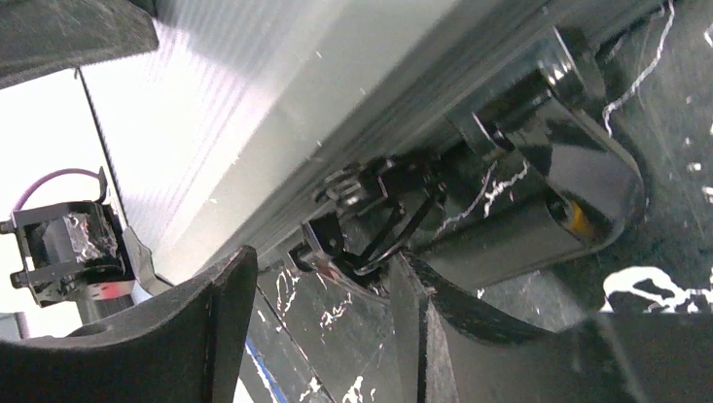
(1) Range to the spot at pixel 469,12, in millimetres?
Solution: Close to 78 mm.
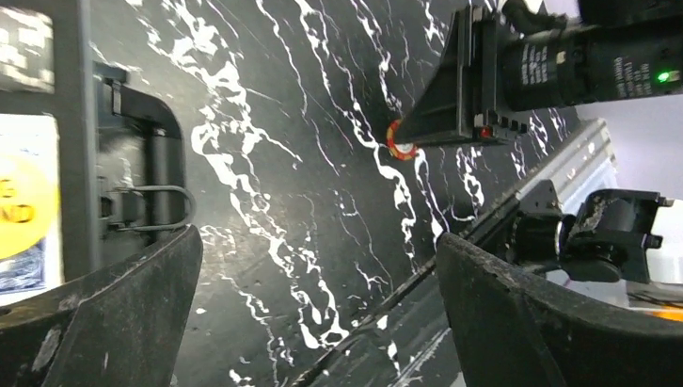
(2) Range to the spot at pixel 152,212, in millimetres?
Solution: Close to 250 mm.
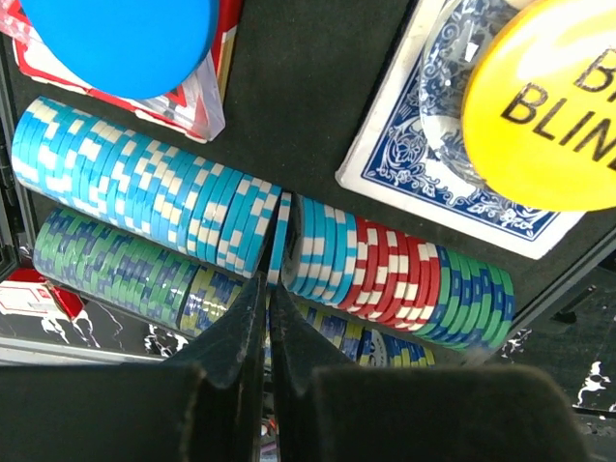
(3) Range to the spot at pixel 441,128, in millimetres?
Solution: Close to 107 mm.
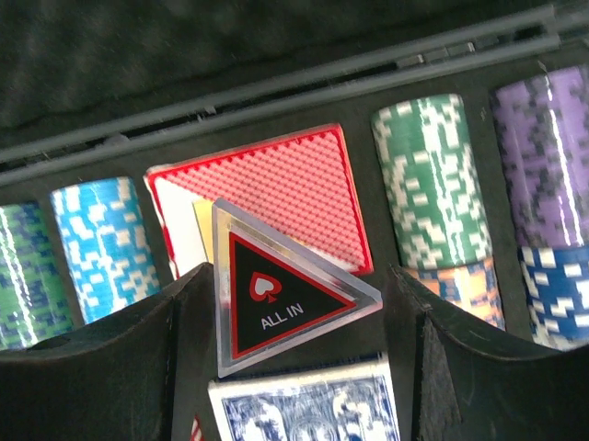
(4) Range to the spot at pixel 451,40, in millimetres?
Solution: Close to 160 mm.
